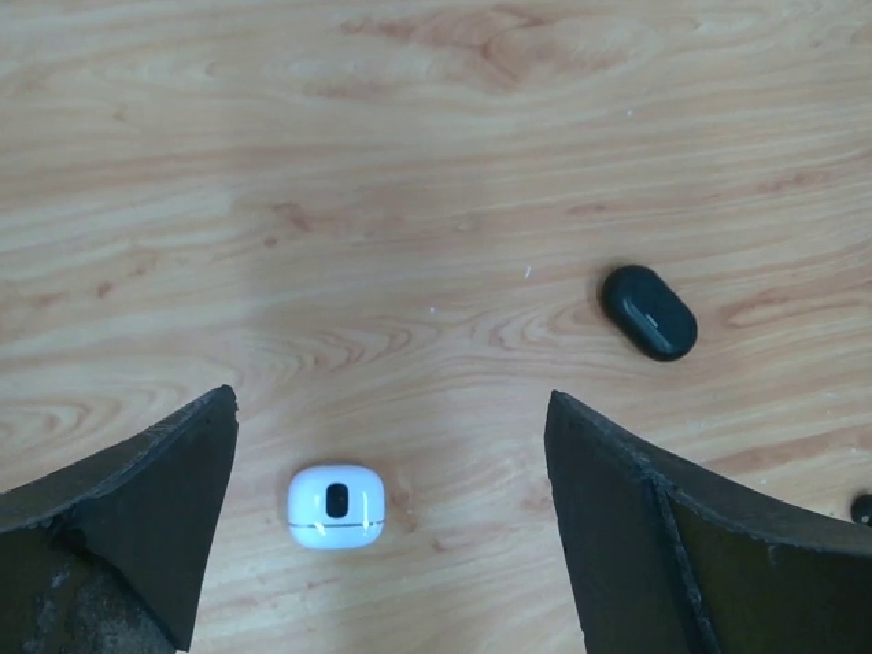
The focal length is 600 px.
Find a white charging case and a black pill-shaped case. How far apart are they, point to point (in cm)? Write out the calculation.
White charging case: pixel (321, 531), depth ≈ 31.9 cm
Black pill-shaped case: pixel (643, 307), depth ≈ 34.9 cm
Gap in the image plane ≈ 22.3 cm
Depth gap = 34.9 - 31.9 = 3.0 cm
Total distance = sqrt(gap in the image plane^2 + depth gap^2) = sqrt(22.3^2 + 3.0^2) = 22.5 cm
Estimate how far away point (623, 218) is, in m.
0.376
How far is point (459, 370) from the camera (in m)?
0.357
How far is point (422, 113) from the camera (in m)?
0.361
